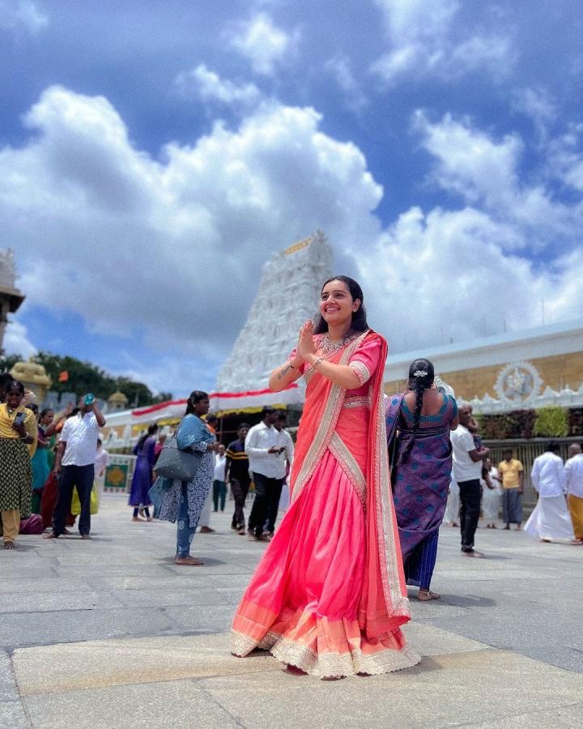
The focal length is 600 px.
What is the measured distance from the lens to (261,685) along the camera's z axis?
1.93 m

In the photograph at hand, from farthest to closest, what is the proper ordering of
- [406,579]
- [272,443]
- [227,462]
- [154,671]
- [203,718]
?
[227,462], [272,443], [406,579], [154,671], [203,718]

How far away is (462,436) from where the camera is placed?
6.27 meters

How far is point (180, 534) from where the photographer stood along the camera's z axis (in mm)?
4902

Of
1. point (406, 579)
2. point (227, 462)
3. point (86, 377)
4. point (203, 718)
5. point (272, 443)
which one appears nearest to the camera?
point (203, 718)

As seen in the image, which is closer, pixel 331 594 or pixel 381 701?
pixel 381 701

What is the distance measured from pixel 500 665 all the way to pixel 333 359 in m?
1.34

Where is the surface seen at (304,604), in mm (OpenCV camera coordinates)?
(49, 933, 2342)

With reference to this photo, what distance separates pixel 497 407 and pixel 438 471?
582 inches

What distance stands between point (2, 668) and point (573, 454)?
346 inches

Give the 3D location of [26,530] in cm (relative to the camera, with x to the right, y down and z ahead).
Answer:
(-292, 182, 664)

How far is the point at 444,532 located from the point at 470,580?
5.72 meters

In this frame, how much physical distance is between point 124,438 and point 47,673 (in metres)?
37.1

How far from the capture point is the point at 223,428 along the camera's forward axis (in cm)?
2403

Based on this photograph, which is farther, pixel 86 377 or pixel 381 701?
pixel 86 377

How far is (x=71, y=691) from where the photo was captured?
1813mm

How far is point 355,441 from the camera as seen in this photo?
2.52 m

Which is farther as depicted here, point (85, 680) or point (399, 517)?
point (399, 517)

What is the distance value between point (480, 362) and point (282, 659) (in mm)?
25080

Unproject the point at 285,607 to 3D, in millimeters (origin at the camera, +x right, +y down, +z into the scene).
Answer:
(-24, 959, 2385)

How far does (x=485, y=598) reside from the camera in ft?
12.3

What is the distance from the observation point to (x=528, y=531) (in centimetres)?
955

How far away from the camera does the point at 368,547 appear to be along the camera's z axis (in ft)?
7.83
